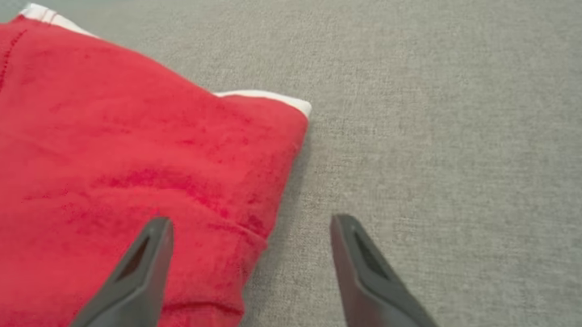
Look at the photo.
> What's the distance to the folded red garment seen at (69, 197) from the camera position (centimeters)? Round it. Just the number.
13
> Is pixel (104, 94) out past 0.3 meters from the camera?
no
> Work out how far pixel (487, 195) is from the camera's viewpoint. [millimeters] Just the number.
175
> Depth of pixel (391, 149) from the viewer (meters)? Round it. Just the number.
0.20
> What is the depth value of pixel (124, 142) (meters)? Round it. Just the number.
0.15
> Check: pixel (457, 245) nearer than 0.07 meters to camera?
no
